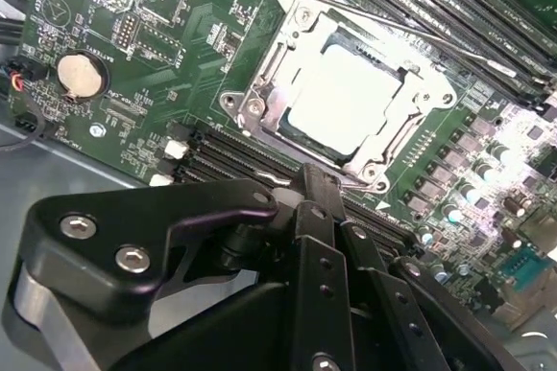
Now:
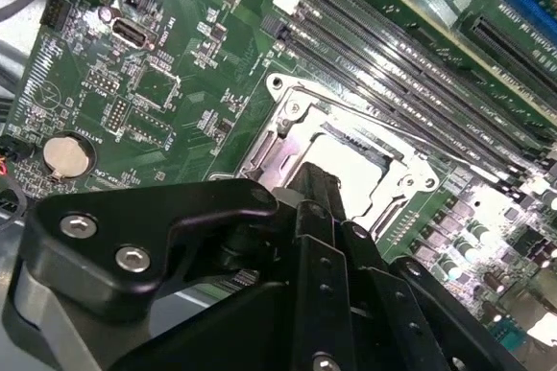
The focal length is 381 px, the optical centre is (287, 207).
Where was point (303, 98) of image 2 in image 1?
[313, 5]
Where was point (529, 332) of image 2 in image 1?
[551, 254]
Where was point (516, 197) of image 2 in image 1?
[540, 109]
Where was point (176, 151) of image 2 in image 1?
[186, 69]
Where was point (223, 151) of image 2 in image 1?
[233, 68]
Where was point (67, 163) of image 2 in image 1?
[81, 82]
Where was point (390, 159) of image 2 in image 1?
[405, 72]
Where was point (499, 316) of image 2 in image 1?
[520, 242]
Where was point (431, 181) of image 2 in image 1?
[449, 97]
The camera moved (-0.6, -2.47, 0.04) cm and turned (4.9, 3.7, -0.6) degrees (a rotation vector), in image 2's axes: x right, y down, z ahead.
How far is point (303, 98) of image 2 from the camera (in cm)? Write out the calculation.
Same point in image 1: (313, 5)
Lens distortion: small
Without the rotation = (313, 5) rotated by (-4.9, -3.7, 0.6) degrees = (290, 46)
Parallax in y = 46 - 98 = -52 px
Pixels from centre = 46 - 207 = -161 px
Depth = (focal length * move down - pixels from centre * move ahead) / parallax = (381 * (-2.47) - (-161) * 0.04) / (-52) = (-941.07 - (-6.44)) / (-52) = -934.63 / (-52) = 18.0 cm
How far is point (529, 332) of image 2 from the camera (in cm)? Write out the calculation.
Same point in image 1: (551, 254)
Lens distortion: small
Without the rotation = (551, 254) rotated by (-4.9, -3.7, 0.6) degrees = (519, 287)
Parallax in y = 287 - 332 = -45 px
Pixels from centre = 287 - 207 = 80 px
Depth = (focal length * move down - pixels from centre * move ahead) / parallax = (381 * (-2.47) - 80 * 0.04) / (-45) = (-941.07 - 3.2) / (-45) = -944.27 / (-45) = 21.0 cm
